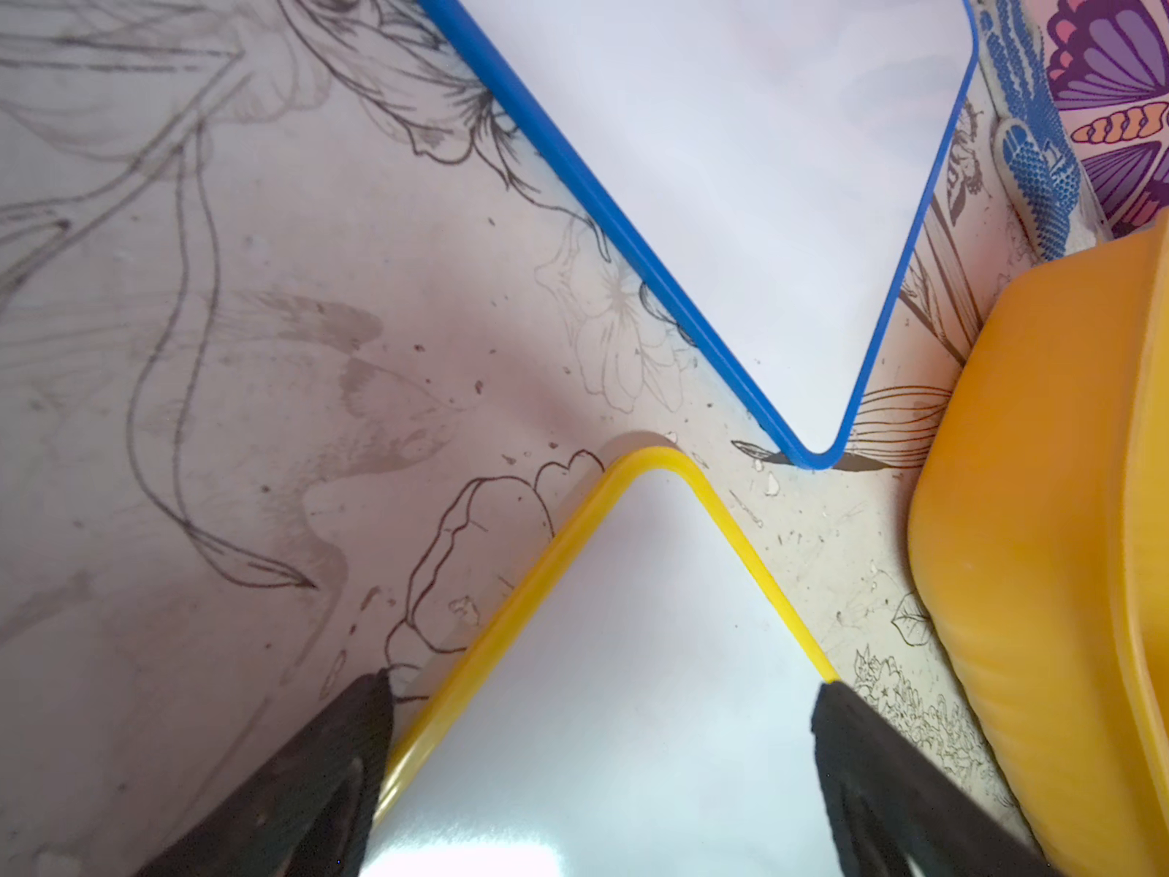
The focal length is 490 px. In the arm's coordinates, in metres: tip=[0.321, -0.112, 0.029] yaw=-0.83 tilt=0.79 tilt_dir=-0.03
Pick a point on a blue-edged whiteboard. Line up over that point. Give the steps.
Blue-edged whiteboard: pixel (741, 129)
Where the gripper would land: (550, 669)
Error right in the image: about 0.066 m
Error up in the image: about 0.144 m
Image right, in the arm's axes = (cos(yaw), sin(yaw)) = (cos(-0.83), sin(-0.83)) = (0.675, -0.738)
Image up, in the arm's axes = (-sin(yaw), cos(yaw)) = (0.738, 0.675)
Move = error right * image right + error up * image up = 0.066 * (0.675, -0.738) + 0.144 * (0.738, 0.675) = (0.151, 0.048) m
Target = tip + move = (0.321, -0.112) + (0.151, 0.048) = (0.472, -0.064) m
Distance to move = sqrt(0.151^2 + 0.048^2) = 0.158 m
Already lined up (within 0.02 m)? 0.158 >= 0.02, so no
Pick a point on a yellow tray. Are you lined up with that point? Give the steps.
Yellow tray: pixel (1078, 543)
Where the gripper would land: (550, 669)
Error right in the image: about 0.157 m
Error up in the image: about 0.020 m
Image right, in the arm's axes = (cos(yaw), sin(yaw)) = (cos(-0.83), sin(-0.83)) = (0.675, -0.738)
Image up, in the arm's axes = (-sin(yaw), cos(yaw)) = (0.738, 0.675)
Move = error right * image right + error up * image up = 0.157 * (0.675, -0.738) + 0.020 * (0.738, 0.675) = (0.121, -0.102) m
Target = tip + move = (0.321, -0.112) + (0.121, -0.102) = (0.442, -0.214) m
Distance to move = sqrt(0.121^2 + (-0.102)^2) = 0.158 m
Lined up (within 0.02 m)? 0.158 >= 0.02, so no
